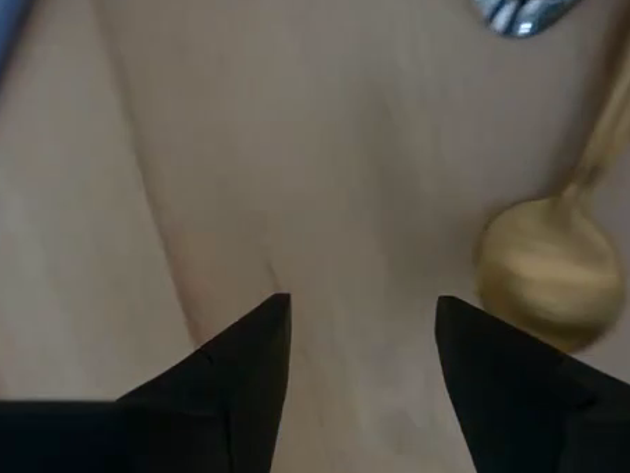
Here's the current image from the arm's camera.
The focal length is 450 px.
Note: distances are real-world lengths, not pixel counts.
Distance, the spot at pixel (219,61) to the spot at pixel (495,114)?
They're about 7.7 centimeters apart.

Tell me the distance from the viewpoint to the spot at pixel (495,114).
Estimated at 11.9 centimeters.

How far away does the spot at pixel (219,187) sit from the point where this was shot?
Estimated at 13.2 centimeters.

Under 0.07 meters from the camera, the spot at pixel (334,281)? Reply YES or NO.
NO

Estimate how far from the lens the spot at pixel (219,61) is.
That's 12.5 centimeters.

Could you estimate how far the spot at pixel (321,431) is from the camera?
The spot at pixel (321,431) sits about 14.3 centimeters away.

